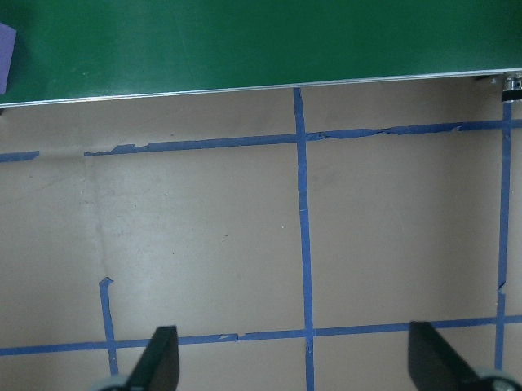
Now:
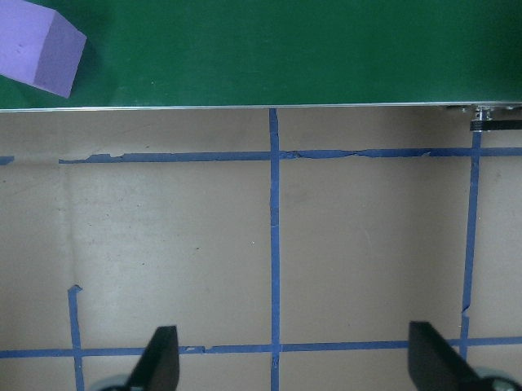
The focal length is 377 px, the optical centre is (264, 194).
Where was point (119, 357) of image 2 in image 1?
hidden
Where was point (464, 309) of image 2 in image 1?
[500, 286]
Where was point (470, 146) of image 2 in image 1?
[500, 118]
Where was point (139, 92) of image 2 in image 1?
[165, 77]
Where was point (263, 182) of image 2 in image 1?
[290, 166]
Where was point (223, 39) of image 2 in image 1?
[247, 18]
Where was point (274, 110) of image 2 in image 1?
[297, 91]
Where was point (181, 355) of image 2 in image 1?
[214, 344]
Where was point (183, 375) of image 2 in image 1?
[217, 363]
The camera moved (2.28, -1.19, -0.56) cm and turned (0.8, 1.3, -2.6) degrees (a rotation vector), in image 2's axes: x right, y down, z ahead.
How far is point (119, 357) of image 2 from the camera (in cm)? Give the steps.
In image 1: hidden, so can't triangulate
Depth by eye ~ 47.2 cm
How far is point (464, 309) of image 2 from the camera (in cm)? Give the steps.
In image 1: (500, 286)
Lens distortion: small
Without the rotation = (500, 286) rotated by (-0.8, -1.3, 2.6) degrees = (485, 301)
Parallax in x = 485 - 464 = 21 px
Pixels from centre = 485 - 264 = 221 px
Depth = (focal length * move right - pixels from centre * move ahead) / parallax = (377 * 2.28 - 221 * (-0.56)) / 21 = (859.56 - (-123.76)) / 21 = 983.32 / 21 = 46.8 cm
